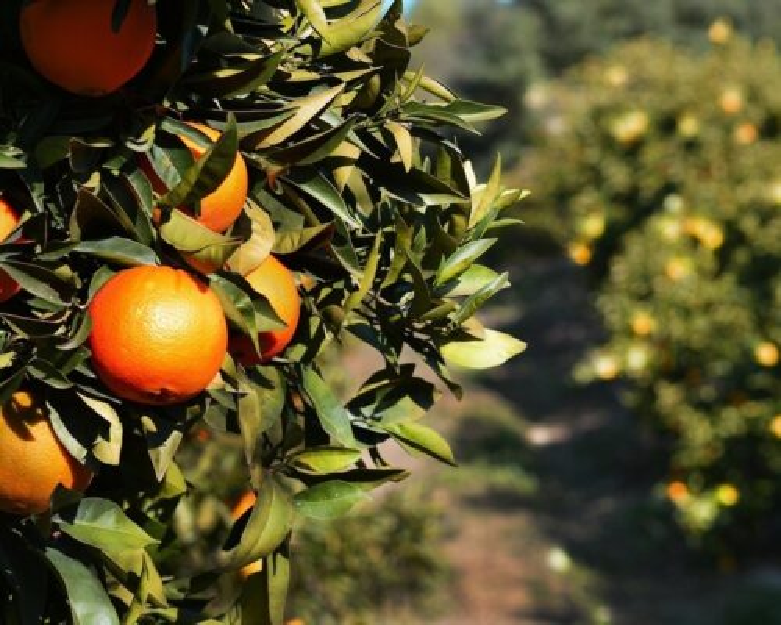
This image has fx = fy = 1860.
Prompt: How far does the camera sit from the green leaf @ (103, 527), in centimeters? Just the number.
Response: 107.6

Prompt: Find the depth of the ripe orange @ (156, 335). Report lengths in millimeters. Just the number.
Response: 1026

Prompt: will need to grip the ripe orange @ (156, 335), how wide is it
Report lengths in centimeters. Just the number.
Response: 7.7

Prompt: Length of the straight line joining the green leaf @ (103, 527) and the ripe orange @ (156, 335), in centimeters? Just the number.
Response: 12.8

